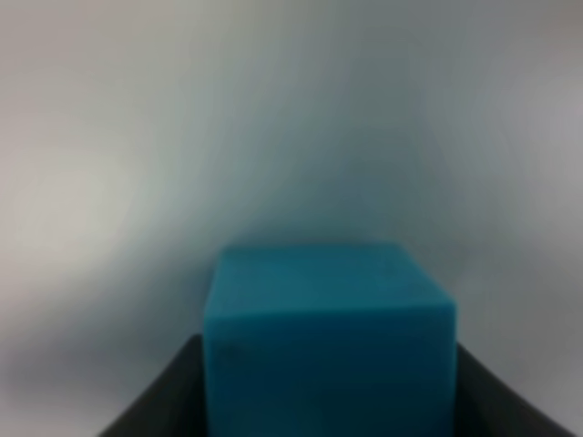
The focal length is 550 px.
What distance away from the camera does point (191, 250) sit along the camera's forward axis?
12.4 cm

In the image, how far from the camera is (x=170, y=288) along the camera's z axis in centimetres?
12.5

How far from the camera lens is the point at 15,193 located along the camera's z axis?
116 millimetres

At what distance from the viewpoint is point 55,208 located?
118mm

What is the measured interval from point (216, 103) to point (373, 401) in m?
0.067

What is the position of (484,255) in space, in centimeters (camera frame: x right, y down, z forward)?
(4.6, 0.9, 13.4)

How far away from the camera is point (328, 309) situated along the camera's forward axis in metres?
0.099

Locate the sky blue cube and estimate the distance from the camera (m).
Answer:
[329,336], 0.099 m

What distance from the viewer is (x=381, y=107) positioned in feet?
0.404

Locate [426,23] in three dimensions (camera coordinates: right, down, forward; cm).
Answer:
(2.9, -4.2, 12.0)

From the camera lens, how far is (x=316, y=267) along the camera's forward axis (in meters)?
0.118

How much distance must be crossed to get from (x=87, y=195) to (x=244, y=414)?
0.183 feet

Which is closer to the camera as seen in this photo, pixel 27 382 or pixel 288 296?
pixel 288 296

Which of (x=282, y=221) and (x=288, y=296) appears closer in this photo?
(x=288, y=296)

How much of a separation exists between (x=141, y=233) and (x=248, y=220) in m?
0.023

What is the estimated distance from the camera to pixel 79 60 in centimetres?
11.2

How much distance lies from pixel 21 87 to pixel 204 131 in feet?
0.120
